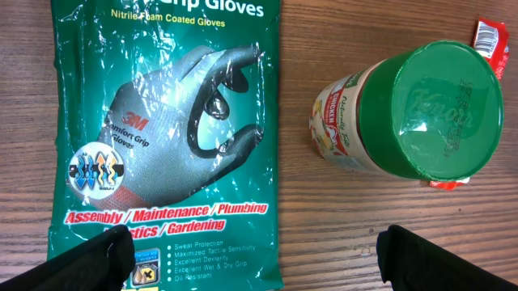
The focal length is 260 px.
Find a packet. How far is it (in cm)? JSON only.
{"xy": [167, 61], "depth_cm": 15.5}
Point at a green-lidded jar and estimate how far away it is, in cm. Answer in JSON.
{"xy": [407, 121], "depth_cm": 11.6}
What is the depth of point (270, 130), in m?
0.17
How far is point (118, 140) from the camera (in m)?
0.15
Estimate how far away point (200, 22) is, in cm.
15.8
